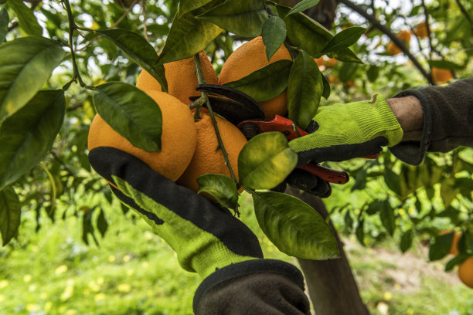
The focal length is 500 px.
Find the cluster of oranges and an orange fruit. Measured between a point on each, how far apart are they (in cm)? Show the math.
Cluster of oranges: pixel (181, 123), depth ≈ 37.1 cm
Orange fruit: pixel (169, 137), depth ≈ 36.3 cm
Difference in the image plane ≈ 1.4 cm
Depth difference = 37.1 − 36.3 = 0.8 cm
Straight-line distance = √(difference in the image plane² + depth difference²) = √(1.4² + 0.8²) = 1.6 cm
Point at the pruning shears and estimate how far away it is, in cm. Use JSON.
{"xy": [257, 124], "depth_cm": 42.7}
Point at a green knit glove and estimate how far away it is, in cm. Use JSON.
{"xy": [348, 131], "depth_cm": 49.9}
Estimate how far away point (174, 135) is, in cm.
36.6
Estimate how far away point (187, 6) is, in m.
0.36
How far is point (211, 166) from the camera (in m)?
0.39
